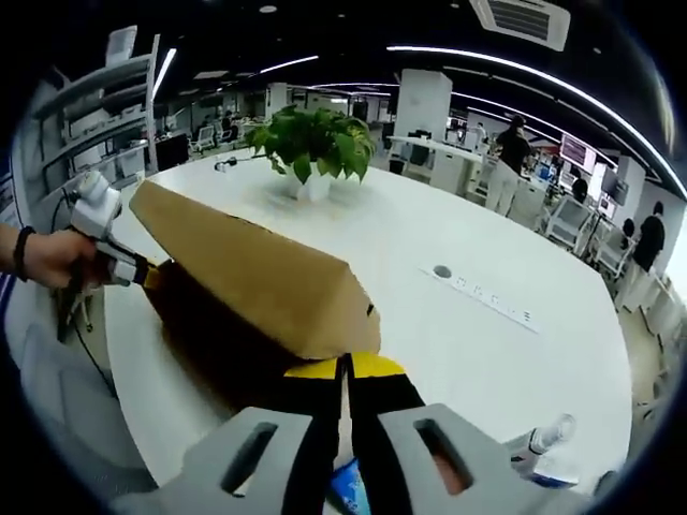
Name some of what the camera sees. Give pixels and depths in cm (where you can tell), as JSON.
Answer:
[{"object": "tilted shoe box", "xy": [258, 290]}, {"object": "clear bottle", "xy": [543, 438]}, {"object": "white bench", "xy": [462, 343], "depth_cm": 29.4}, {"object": "socket strip", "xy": [488, 300], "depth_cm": 37.1}, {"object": "potted plant", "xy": [311, 145], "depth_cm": 53.8}]

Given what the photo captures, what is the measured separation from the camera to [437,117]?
13.989 feet

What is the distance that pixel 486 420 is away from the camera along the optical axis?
0.19 m

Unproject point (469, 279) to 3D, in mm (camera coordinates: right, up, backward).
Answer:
(262, -55, -424)

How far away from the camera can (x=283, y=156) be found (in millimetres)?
551

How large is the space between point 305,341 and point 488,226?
0.78 m

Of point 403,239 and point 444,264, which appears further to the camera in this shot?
point 403,239

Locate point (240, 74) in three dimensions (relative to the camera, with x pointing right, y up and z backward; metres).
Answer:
(-2.902, 4.991, -4.320)

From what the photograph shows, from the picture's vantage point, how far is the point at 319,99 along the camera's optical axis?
5437mm

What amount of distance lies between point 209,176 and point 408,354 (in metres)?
1.09

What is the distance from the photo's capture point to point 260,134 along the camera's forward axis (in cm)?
53.7

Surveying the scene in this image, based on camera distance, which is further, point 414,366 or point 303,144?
point 303,144

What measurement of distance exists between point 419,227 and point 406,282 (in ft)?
0.78

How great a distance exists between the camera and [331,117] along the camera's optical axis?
0.52 m

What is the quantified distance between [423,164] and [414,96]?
6.505ft

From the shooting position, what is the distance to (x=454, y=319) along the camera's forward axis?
33.6cm

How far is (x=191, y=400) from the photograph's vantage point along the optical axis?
0.610 feet

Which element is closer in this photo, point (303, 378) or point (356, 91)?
point (303, 378)
